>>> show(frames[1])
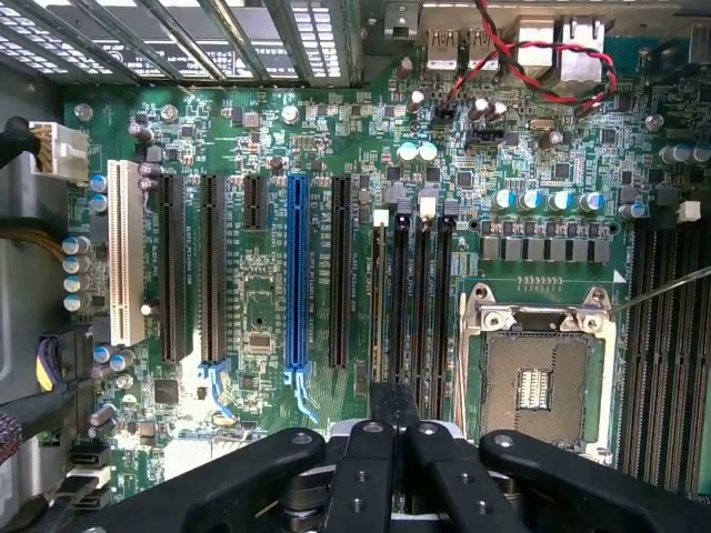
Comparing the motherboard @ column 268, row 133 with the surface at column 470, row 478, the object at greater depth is the motherboard @ column 268, row 133.
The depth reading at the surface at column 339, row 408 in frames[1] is 8.5 inches.
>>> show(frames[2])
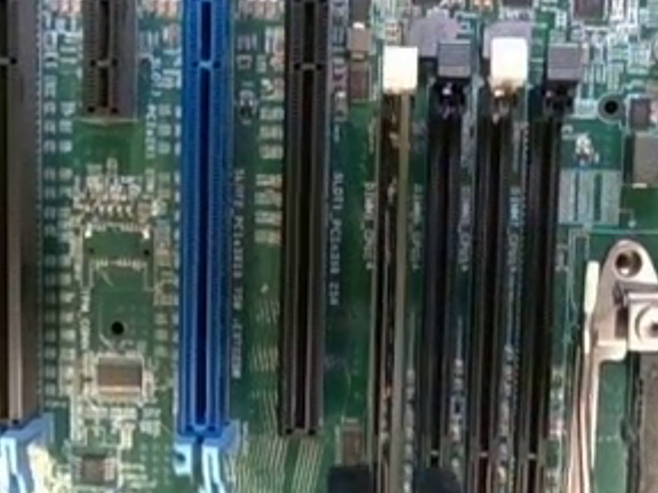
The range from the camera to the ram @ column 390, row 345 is 7.4 inches.
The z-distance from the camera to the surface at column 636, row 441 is 7.5 inches.
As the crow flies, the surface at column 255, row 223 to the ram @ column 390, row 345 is 1.5 inches.
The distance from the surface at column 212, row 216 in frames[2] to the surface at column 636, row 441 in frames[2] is 4.0 inches.
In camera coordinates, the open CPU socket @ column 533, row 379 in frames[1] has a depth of 8.3 inches.
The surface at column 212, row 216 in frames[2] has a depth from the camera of 7.2 inches.
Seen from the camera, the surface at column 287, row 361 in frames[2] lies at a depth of 7.3 inches.
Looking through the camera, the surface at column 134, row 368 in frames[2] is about 7.6 inches away.
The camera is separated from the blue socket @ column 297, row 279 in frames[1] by 8.1 inches.
